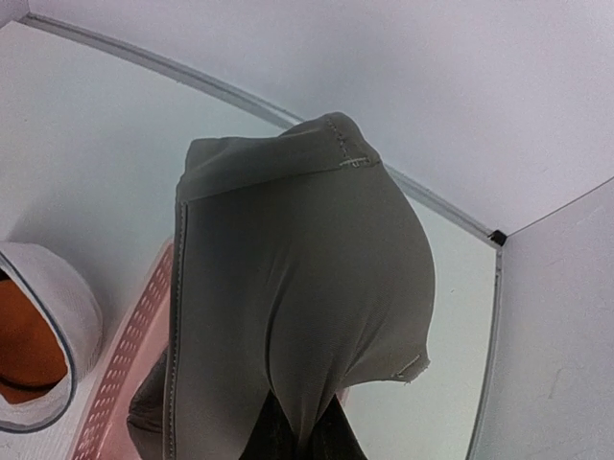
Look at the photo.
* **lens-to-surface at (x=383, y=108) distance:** 466 mm
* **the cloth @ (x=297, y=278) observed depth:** 93 mm
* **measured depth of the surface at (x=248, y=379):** 99 mm
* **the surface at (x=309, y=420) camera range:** 72 mm
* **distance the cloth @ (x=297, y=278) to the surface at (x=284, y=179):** 36 mm
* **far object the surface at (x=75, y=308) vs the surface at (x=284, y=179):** the surface at (x=75, y=308)
